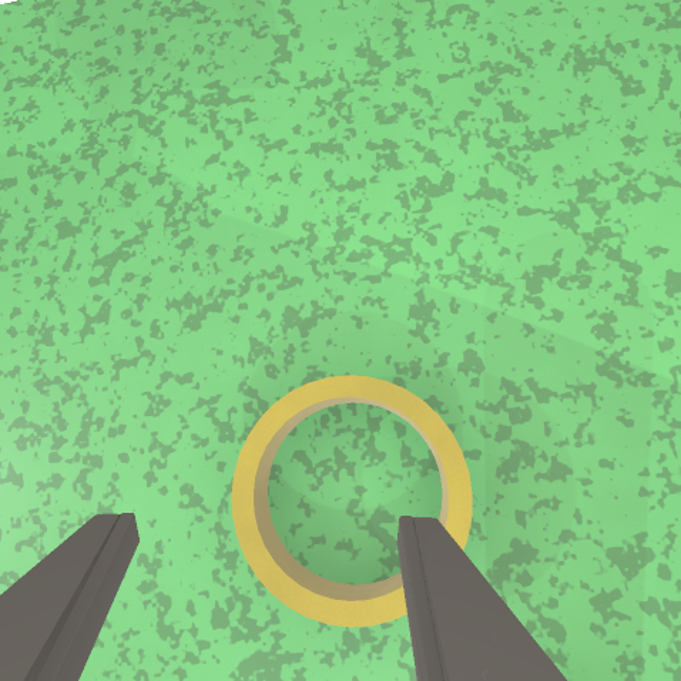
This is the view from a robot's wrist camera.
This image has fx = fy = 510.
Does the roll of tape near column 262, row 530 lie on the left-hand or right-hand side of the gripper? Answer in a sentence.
With the gripper as reference, the roll of tape near column 262, row 530 sits to the left.

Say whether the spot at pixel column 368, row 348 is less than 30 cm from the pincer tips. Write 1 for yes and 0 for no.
1

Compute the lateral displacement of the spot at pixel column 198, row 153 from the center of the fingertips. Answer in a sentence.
The left-right offset of the spot at pixel column 198, row 153 with respect to the end effector is 5.9 cm left.

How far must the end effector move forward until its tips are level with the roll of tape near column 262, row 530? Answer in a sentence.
Along the tool axis, the roll of tape near column 262, row 530 sits beyond the tool tip by 8.4 cm.

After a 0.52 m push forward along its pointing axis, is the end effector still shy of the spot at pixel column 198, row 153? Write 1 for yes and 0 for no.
0

